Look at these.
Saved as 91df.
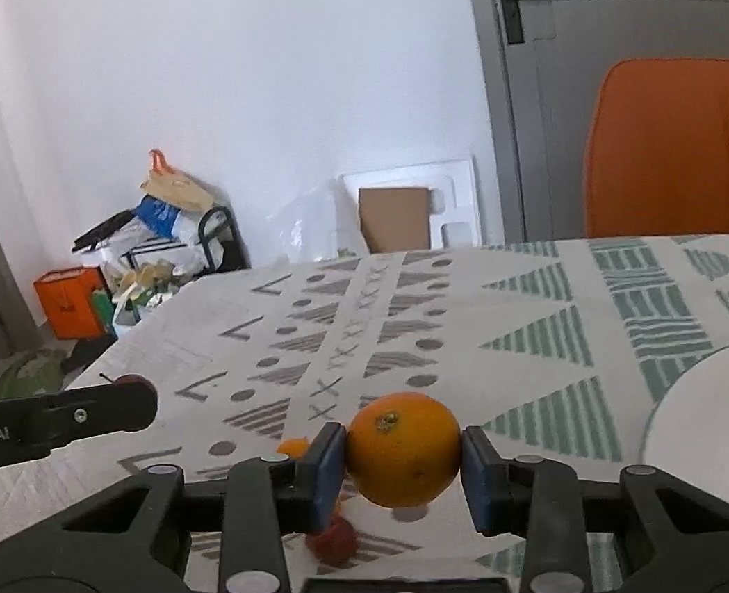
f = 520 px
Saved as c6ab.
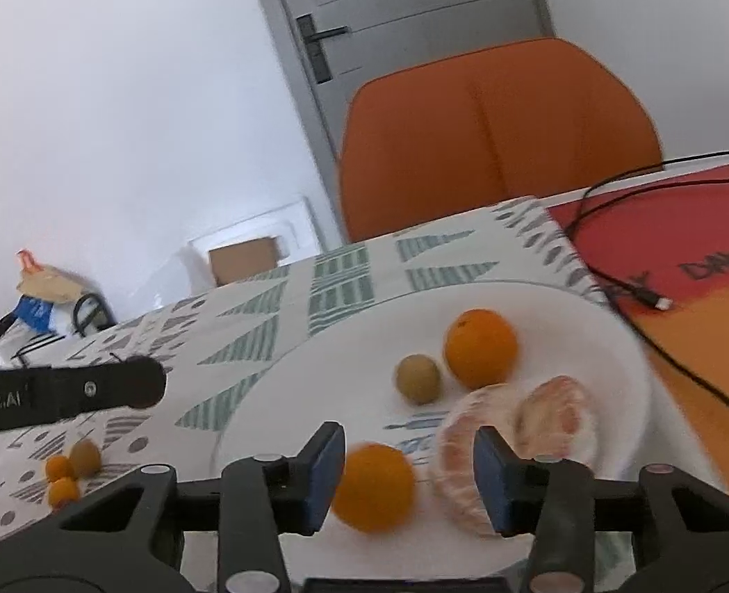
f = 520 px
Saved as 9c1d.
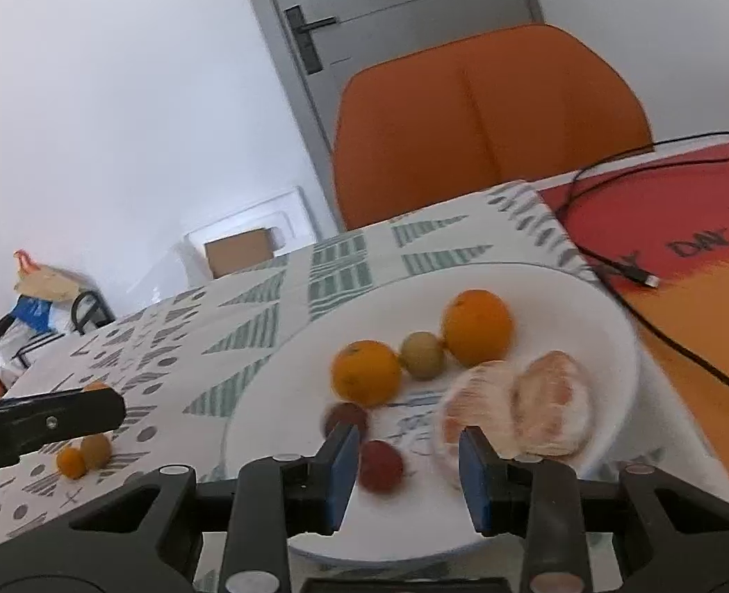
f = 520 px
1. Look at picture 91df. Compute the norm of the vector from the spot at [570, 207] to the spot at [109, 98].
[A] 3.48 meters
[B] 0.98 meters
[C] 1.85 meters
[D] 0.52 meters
C
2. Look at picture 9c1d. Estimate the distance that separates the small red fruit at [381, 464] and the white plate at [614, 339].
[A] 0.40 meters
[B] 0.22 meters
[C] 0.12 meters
C
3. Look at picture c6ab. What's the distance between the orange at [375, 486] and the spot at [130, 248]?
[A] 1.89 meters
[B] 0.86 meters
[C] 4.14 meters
A
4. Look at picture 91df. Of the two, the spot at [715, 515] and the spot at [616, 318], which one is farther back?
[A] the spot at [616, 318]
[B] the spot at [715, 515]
A
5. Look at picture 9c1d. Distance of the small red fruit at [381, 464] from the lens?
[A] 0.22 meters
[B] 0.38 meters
A
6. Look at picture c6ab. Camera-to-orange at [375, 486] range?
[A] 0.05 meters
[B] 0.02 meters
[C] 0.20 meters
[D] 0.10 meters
C
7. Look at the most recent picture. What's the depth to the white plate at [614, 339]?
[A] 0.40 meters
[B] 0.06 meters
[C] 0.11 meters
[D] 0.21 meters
D
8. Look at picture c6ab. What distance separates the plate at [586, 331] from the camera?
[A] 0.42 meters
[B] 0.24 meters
B
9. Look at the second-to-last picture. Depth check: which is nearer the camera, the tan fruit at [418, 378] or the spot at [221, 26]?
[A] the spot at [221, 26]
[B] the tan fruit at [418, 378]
B
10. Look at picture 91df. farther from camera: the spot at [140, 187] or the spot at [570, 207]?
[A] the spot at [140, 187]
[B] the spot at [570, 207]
A
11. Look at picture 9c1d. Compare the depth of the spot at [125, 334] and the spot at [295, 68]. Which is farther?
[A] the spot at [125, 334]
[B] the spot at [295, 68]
B
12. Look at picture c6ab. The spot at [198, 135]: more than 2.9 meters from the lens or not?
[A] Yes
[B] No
B
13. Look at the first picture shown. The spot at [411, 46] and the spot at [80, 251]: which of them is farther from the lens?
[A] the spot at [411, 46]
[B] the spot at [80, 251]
B
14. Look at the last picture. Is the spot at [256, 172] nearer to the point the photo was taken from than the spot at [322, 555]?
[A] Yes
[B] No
B
